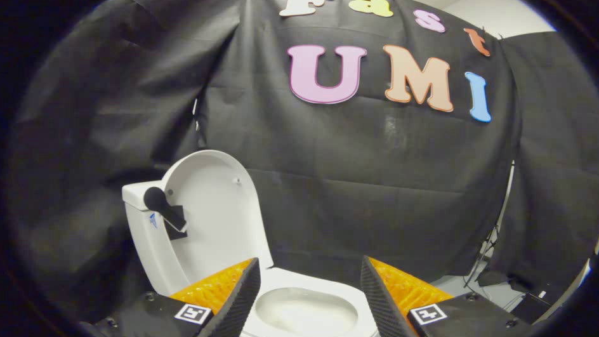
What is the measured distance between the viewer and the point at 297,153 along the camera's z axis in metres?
0.755

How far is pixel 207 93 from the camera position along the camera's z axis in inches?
30.08

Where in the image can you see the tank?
(144, 234)

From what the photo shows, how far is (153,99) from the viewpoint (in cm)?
50.6

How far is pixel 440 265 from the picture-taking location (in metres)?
0.733

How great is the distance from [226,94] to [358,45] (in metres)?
0.580

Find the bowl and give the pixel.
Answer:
(306, 314)

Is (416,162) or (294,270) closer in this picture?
(416,162)

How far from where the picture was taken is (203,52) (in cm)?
63.5

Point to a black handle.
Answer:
[164, 206]

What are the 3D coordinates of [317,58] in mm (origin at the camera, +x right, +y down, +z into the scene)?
(60, -504, 714)

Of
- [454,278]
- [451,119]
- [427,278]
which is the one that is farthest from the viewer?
[454,278]

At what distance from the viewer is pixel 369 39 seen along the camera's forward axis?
67.2cm

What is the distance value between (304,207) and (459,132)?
0.738 m

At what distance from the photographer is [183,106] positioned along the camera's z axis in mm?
647

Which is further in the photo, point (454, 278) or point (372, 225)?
point (454, 278)

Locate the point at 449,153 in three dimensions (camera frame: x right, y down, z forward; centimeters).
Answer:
(60.1, -8.0, 68.2)

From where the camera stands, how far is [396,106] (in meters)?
0.695

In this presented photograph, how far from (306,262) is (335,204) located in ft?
1.044

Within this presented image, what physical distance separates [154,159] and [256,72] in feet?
1.771
